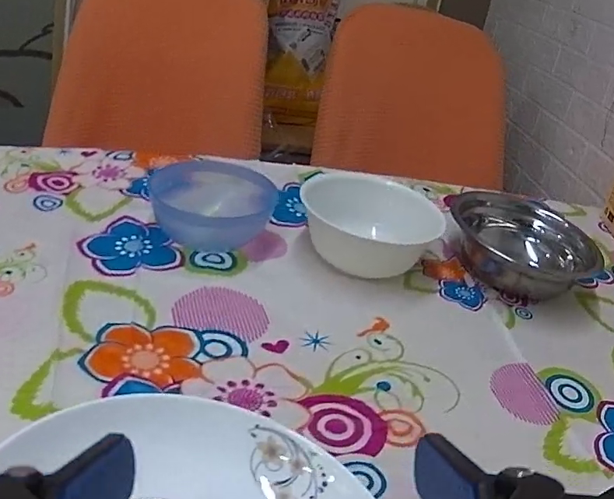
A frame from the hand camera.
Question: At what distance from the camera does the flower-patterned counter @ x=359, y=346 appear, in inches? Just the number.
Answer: 15

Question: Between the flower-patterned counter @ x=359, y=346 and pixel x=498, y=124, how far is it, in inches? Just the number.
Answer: 33

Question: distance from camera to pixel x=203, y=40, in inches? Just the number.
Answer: 36

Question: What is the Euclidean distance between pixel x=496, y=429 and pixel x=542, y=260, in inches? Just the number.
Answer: 9

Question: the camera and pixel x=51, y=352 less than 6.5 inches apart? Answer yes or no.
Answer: No.

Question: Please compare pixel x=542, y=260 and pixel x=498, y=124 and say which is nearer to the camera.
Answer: pixel x=542, y=260

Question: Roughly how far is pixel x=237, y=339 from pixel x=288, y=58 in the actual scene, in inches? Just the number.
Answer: 42

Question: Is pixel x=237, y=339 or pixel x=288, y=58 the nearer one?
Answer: pixel x=237, y=339

